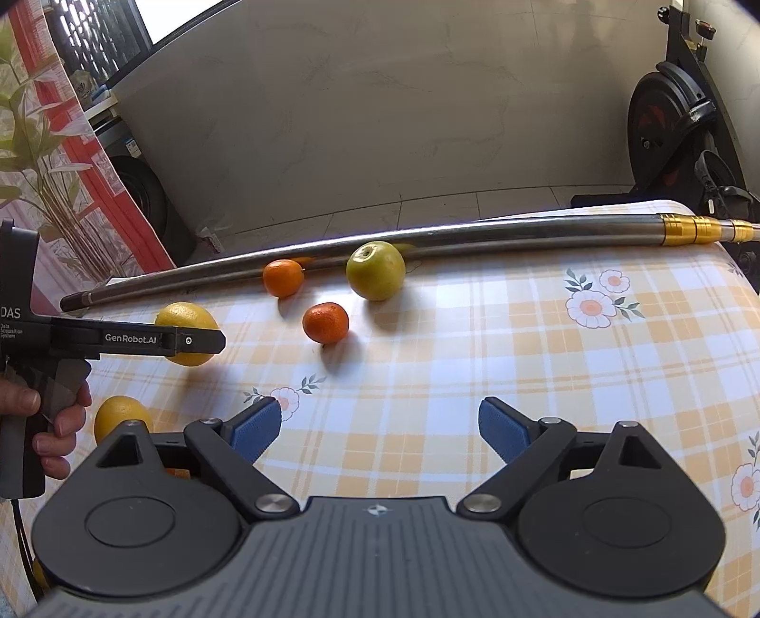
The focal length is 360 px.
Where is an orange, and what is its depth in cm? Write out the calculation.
Pixel: (326, 323)
Edge pixels: (302, 323), (348, 323)
Apparent size = 348 − 302 = 46 px
Actual size ≈ 3.5 cm
Distance from the camera = focal length × actual size / apparent size = 360 × 3.5 / 46 = 27.4 cm
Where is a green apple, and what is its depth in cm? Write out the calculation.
Pixel: (375, 269)
Edge pixels: (351, 287), (401, 254)
Apparent size = √((401 − 351)² + (287 − 254)²) = 60 px
Actual size ≈ 4.7 cm
Distance from the camera = focal length × actual size / apparent size = 360 × 4.7 / 60 = 28.2 cm
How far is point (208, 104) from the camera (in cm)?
112.0
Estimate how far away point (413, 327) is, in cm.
26.3
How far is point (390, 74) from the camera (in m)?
0.991
